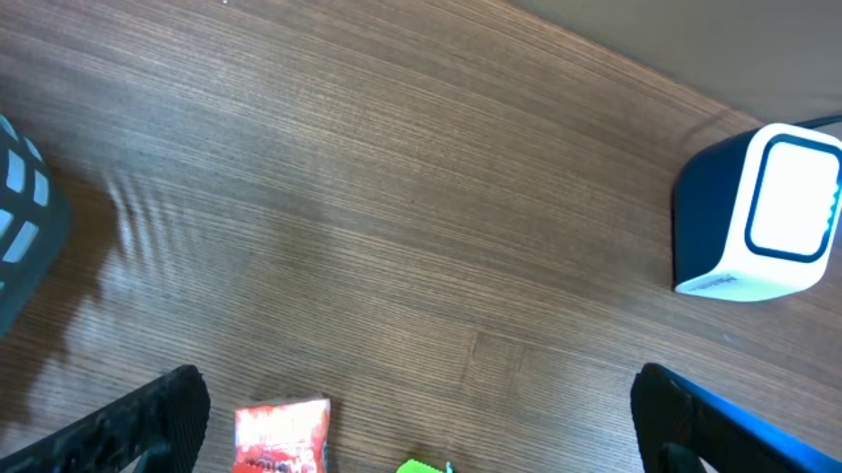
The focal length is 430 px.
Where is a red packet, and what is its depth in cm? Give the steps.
Position in the image: (282, 428)
Edges: (236, 436), (326, 436)
Size in pixels = 326 - 236 = 90 px
Real size ~ 4.9 cm
Depth = focal length * real size / size in pixels = 430 * 4.9 / 90 = 23.4 cm
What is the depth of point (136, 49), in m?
0.30
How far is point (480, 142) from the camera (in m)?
0.34
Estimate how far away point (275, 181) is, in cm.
29.9
